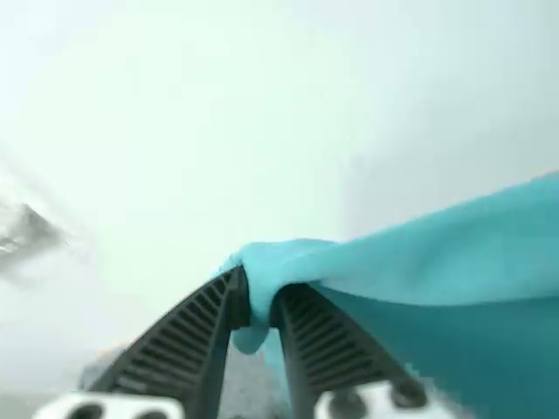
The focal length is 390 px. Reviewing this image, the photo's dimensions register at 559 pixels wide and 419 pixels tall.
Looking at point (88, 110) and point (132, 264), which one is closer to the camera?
point (88, 110)

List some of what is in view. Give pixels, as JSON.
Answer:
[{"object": "teal shirt", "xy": [419, 289]}]

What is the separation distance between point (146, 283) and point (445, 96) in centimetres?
47.5

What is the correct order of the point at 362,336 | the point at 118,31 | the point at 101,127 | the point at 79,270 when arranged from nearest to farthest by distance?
1. the point at 362,336
2. the point at 118,31
3. the point at 101,127
4. the point at 79,270

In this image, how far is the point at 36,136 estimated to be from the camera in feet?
1.52

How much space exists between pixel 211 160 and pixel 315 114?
14.0 centimetres

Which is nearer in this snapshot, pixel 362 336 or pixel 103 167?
pixel 362 336

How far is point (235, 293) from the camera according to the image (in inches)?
4.60

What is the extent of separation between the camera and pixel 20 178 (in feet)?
1.59

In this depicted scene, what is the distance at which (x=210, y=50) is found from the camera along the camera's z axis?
43.5 cm

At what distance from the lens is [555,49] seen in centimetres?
44.0

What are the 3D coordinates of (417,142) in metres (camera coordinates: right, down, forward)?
(0.176, -0.085, 0.498)

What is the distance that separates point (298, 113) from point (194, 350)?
0.41m

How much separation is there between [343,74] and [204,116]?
169 millimetres

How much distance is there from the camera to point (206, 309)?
0.11 meters

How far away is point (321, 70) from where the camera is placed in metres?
0.45

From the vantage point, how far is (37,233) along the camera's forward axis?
52.6 cm

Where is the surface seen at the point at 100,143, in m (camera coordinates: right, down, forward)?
(-0.213, -0.080, 0.474)
